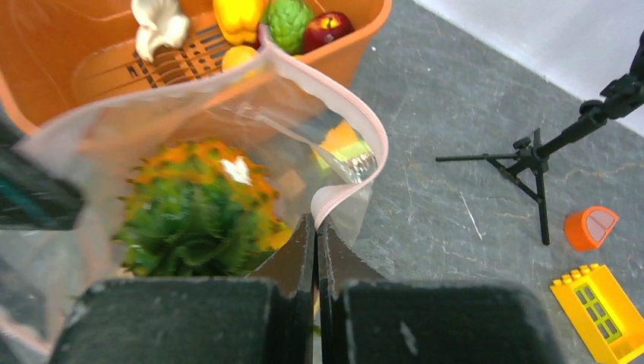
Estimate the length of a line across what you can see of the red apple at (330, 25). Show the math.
Physical size ≈ 6.2 cm
Edges: (302, 39), (347, 18)
Apparent size = √((347 − 302)² + (39 − 18)²) = 50 px
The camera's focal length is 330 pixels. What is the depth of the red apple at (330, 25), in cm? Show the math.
Distance = focal length × physical size / apparent size = 330 × 6.2 / 50 = 40.9 cm
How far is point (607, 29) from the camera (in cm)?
48.9
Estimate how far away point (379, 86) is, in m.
0.516
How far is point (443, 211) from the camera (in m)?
0.449
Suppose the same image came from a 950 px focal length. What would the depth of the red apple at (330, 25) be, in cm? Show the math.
Distance = focal length × physical size / apparent size = 950 × 6.2 / 50 = 117.8 cm
